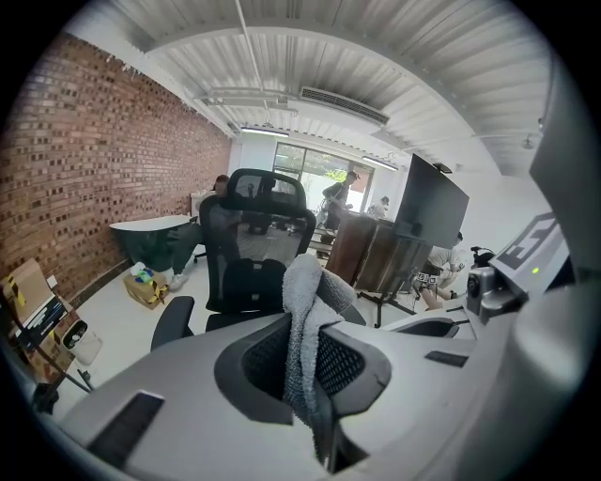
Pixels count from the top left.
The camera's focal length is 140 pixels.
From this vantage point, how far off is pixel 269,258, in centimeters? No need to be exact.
Estimated at 58 centimeters.
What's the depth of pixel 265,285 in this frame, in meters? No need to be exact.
Pixel 265,285 sits about 0.59 meters away.
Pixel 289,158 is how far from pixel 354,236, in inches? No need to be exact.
roughly 127 inches
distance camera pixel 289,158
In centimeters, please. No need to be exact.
359 centimeters or so.
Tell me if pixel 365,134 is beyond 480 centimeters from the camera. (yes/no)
no
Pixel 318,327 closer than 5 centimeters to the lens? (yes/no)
no
